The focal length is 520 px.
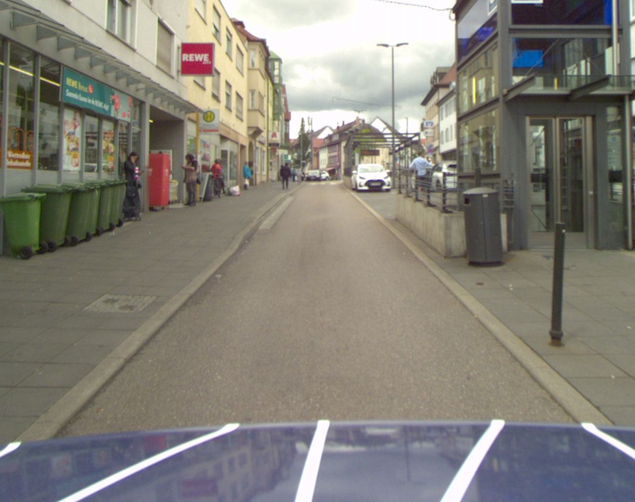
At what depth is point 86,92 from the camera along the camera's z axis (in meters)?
9.88

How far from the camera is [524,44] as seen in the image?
7.55 m

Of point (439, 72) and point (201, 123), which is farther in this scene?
point (439, 72)

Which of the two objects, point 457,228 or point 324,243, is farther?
point 324,243

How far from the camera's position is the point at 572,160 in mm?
9074

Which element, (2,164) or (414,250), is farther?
(414,250)

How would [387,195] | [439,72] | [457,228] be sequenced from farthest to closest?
[439,72], [387,195], [457,228]

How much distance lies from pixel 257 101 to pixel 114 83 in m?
22.4

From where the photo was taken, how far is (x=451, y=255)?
772 centimetres

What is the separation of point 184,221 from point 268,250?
3.96 metres

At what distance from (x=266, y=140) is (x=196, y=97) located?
85.3ft

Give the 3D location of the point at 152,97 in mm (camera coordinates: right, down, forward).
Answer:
(-4495, -4181, 13597)

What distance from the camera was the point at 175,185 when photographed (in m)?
17.1

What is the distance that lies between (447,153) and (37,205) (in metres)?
51.7

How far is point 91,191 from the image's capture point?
9471 mm

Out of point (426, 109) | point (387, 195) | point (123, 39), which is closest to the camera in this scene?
point (123, 39)

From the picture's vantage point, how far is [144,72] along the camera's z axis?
13.4 meters

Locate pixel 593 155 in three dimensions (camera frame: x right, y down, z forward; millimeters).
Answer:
(4313, -1496, 7849)

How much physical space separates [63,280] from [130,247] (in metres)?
2.36

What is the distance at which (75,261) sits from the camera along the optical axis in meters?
8.46

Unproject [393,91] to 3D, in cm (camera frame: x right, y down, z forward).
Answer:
(424, -896, 2786)

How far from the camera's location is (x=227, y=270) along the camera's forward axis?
8.33 m

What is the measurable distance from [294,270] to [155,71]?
9.29m
